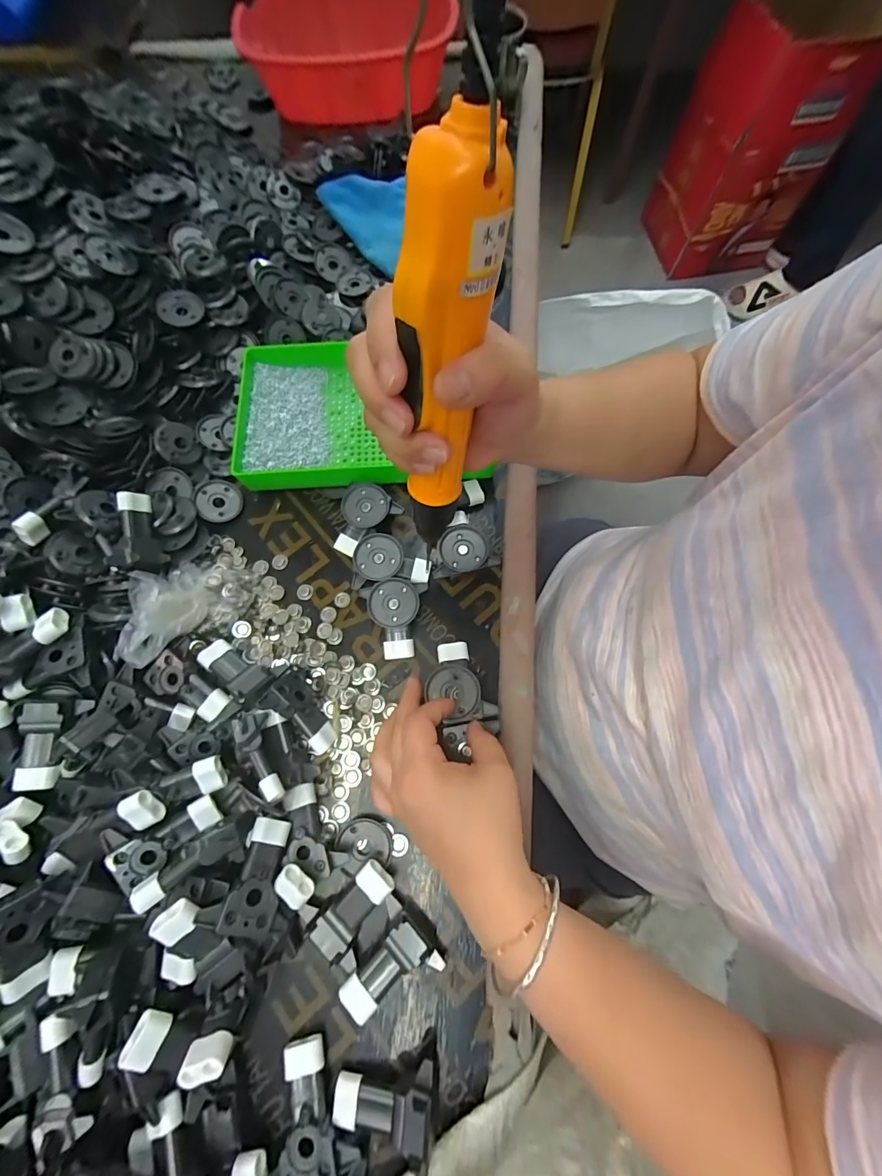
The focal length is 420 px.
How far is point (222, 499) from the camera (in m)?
0.404
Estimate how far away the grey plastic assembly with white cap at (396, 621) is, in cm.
36.6
